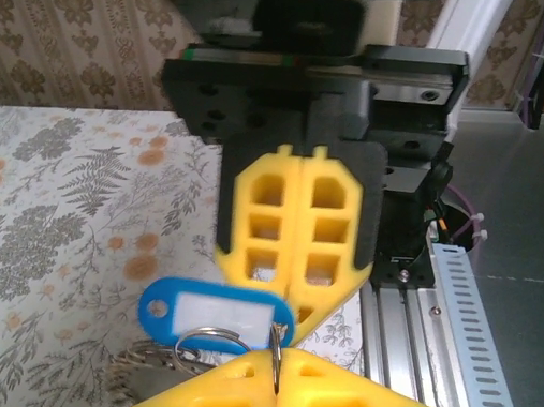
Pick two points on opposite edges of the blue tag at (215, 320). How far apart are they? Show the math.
Actual span ≈ 2.0 cm
Opposite edges: (212, 351), (220, 284)
Apparent span = √((220 − 212)² + (351 − 284)²) = 67 px
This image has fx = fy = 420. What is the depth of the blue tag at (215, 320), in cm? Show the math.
Distance = focal length × actual span ÷ apparent span = 420 × 2.0 ÷ 67 = 12.5 cm
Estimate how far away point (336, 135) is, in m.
0.13
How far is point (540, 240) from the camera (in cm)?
51.4
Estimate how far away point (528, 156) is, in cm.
63.5
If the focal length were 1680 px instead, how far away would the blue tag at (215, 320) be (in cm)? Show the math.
Distance = focal length × actual span ÷ apparent span = 1680 × 2.0 ÷ 67 = 50.1 cm
